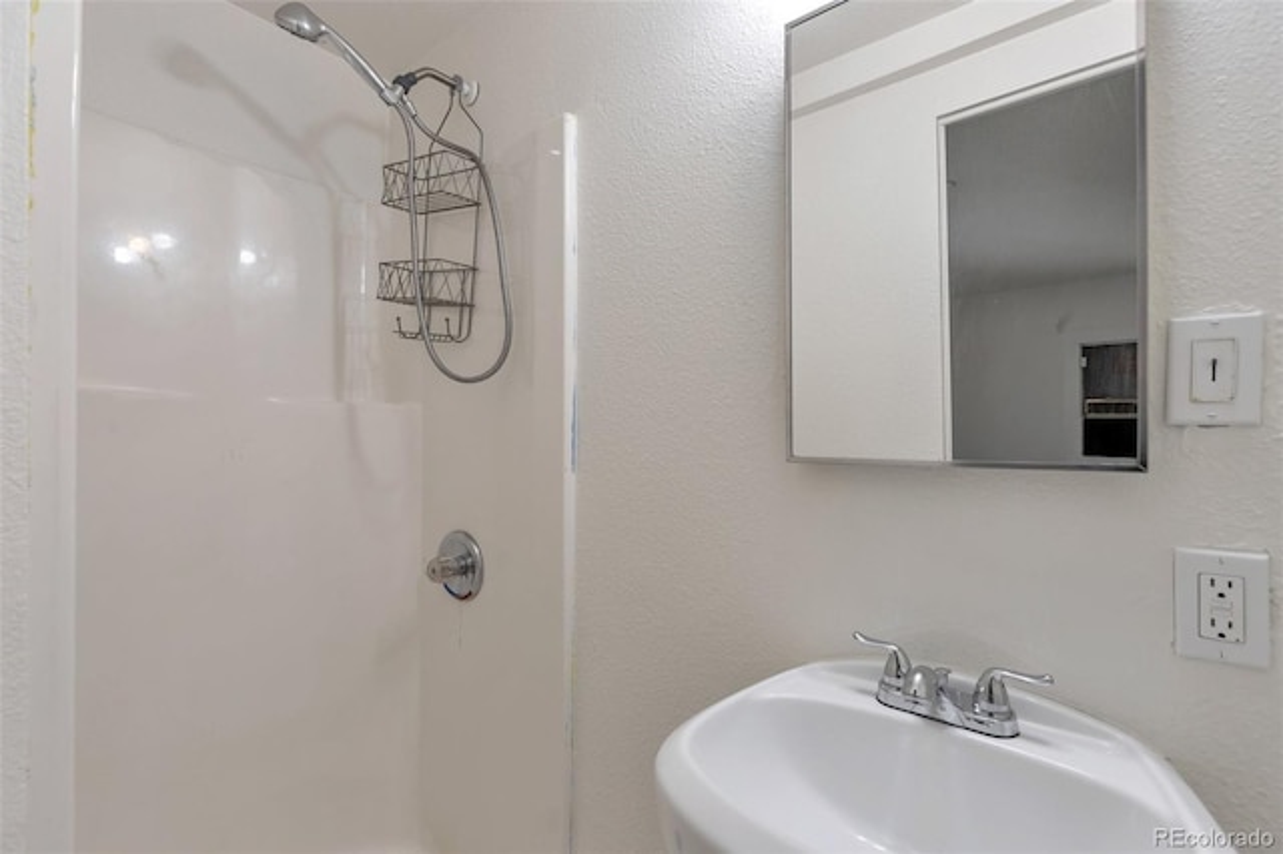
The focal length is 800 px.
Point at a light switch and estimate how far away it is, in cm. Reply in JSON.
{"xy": [1215, 369], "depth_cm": 79.1}
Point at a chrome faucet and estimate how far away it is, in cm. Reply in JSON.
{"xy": [949, 696], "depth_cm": 90.7}
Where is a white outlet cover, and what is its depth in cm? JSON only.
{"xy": [1249, 614], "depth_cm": 77.8}
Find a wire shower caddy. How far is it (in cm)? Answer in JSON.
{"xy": [436, 273], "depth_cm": 161.2}
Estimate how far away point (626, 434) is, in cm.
130.5
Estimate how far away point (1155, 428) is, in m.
0.83
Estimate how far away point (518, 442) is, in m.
1.46
